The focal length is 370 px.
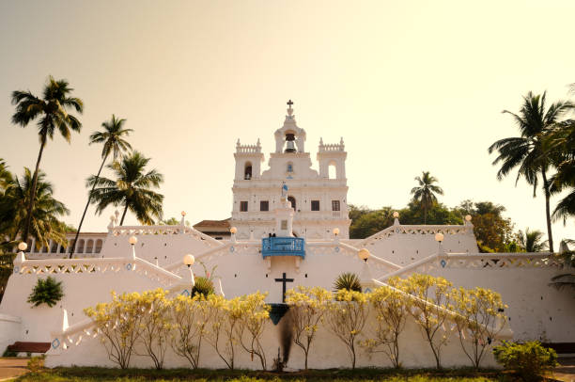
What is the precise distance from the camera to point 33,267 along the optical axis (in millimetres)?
16750

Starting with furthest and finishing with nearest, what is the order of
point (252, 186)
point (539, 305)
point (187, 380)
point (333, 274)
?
point (252, 186)
point (333, 274)
point (539, 305)
point (187, 380)

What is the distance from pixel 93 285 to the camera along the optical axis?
16.3 m

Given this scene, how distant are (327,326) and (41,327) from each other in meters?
12.7

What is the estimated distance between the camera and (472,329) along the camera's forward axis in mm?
9977

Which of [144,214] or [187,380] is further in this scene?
[144,214]

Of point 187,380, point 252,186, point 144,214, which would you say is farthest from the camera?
point 252,186

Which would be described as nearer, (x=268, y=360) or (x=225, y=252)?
(x=268, y=360)

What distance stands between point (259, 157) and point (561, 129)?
29.6 m

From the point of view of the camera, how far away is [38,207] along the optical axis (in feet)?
88.1

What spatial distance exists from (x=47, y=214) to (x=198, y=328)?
22.8 meters

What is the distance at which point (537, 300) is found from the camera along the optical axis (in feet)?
49.3

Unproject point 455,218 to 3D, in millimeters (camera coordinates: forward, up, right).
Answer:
(48812, -3635, 21996)

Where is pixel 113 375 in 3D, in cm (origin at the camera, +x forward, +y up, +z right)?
(950, -471, -445)

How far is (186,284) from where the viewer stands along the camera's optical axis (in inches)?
464

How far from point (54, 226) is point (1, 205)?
4.36 meters

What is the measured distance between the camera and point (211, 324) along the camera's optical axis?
10727 mm

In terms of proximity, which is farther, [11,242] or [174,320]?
[11,242]

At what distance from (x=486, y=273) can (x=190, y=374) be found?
12.4 meters

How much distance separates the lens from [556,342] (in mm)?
14406

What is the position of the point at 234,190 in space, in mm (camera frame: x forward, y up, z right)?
(38188, 48, -5447)

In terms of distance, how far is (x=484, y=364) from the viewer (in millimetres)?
9945

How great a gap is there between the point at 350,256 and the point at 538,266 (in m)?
8.13
